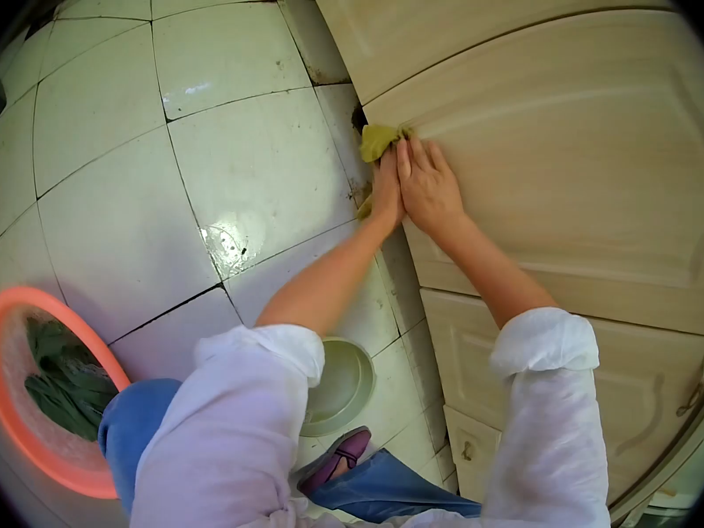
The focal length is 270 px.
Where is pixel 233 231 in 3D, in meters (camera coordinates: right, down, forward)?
(-0.201, -0.055, 0.424)

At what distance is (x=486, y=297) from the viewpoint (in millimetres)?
263

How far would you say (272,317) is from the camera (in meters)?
0.277

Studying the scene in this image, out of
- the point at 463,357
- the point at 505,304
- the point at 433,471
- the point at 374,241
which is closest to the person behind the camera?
the point at 505,304

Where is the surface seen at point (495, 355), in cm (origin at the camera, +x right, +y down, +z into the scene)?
(14.2, 9.0, 22.9)

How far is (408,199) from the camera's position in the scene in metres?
0.353

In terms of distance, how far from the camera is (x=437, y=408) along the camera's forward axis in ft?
2.390

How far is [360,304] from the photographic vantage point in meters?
0.548

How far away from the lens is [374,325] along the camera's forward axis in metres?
0.577

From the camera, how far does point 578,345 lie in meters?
0.168

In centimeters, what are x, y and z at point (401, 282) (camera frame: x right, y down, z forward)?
(11.4, 4.3, 61.2)

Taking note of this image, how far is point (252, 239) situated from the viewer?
440mm

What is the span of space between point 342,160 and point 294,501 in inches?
21.47

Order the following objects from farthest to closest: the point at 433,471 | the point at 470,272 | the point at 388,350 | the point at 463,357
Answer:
the point at 433,471 > the point at 388,350 > the point at 463,357 > the point at 470,272

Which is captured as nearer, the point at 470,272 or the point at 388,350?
the point at 470,272

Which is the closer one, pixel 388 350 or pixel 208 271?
pixel 208 271

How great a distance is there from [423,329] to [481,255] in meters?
0.420

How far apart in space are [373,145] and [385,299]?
33.6cm

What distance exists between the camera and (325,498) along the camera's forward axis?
1.390 ft

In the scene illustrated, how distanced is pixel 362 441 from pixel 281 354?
1.662 feet

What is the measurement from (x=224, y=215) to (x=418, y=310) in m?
0.481

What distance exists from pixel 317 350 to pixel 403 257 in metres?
0.381
